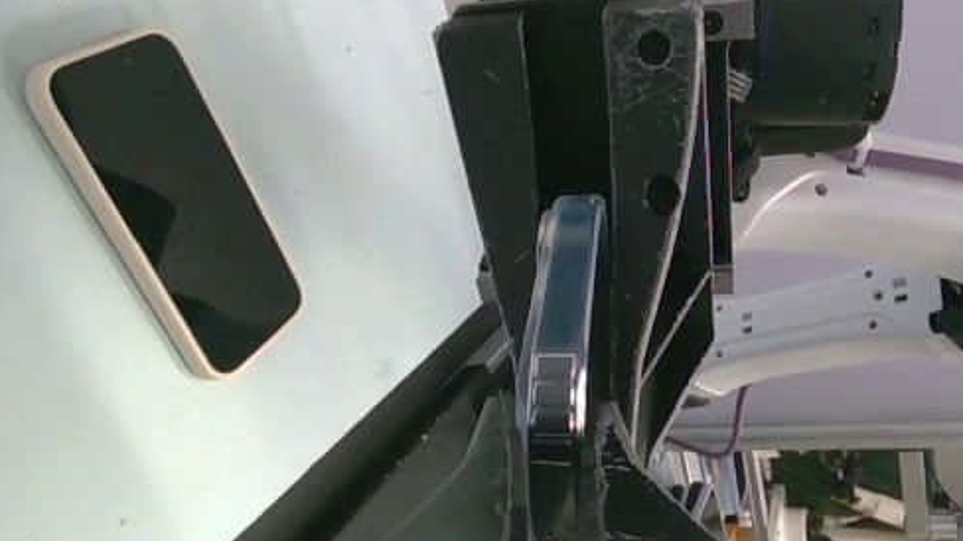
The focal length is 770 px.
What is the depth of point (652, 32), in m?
0.177
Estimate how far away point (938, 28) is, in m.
0.726
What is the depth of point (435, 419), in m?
0.535
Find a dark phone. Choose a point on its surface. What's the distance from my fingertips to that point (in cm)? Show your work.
Where the fingertips would meet: at (559, 392), depth ≈ 14.9 cm
Dark phone: at (131, 105), depth ≈ 32.2 cm
Ahead = object depth - fingertip depth = 32.2 - 14.9 = 17.3 cm
Right of the fingertips ≈ -18.3 cm
Down from the fingertips ≈ -10.0 cm
Total distance = sqrt(ahead^2 + right^2 + down^2) = sqrt(17.3^2 + (-18.3)^2 + (-10.0)^2) = 27.1 cm
